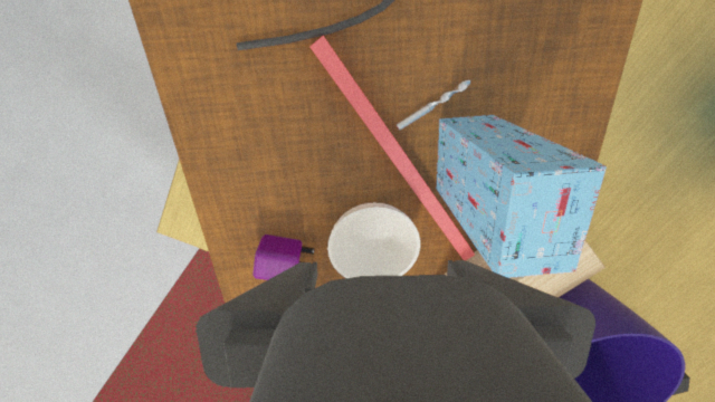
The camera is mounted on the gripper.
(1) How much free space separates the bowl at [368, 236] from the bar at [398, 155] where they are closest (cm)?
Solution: around 2.4 cm
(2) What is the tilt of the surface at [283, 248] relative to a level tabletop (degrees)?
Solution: around 89°
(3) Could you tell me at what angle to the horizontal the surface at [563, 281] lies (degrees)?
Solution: around 0°
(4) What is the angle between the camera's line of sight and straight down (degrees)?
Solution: around 26°
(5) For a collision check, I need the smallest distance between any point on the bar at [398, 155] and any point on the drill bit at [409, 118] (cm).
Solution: around 0.8 cm
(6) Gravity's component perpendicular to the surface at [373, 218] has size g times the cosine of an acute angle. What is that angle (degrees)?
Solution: around 1°
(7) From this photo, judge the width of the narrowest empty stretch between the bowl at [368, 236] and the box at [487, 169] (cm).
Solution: around 3.9 cm
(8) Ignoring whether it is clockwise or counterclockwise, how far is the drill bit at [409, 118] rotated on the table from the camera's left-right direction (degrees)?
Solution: around 33°
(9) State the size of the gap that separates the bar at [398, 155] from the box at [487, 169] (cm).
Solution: around 0.6 cm
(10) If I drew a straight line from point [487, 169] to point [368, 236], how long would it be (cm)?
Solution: around 18.3 cm
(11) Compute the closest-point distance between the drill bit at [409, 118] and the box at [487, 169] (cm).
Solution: around 1.3 cm
